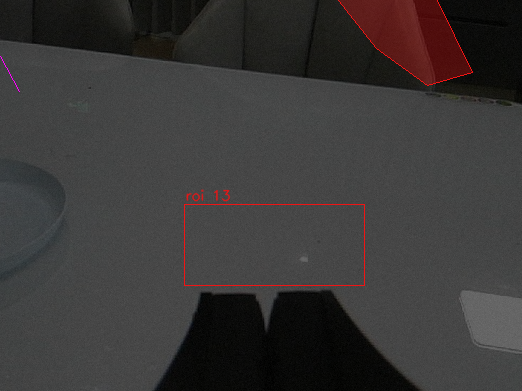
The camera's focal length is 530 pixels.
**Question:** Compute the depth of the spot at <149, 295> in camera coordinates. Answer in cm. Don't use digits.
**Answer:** thirty-eight centimetres

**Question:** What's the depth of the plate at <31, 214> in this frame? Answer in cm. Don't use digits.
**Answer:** forty-five centimetres

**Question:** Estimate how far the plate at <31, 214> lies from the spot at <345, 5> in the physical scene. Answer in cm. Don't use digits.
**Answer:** seventy-five centimetres

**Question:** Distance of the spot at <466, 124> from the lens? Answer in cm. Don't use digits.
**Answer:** seventy-six centimetres

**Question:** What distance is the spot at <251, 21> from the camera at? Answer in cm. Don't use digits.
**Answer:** one hundred two centimetres

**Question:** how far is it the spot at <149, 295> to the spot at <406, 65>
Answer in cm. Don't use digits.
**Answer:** seventy-two centimetres

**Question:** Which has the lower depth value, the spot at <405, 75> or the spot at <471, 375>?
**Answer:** the spot at <471, 375>

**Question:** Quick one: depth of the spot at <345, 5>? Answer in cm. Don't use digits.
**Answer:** one hundred centimetres

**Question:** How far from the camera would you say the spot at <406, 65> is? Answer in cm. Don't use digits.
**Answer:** ninety-three centimetres

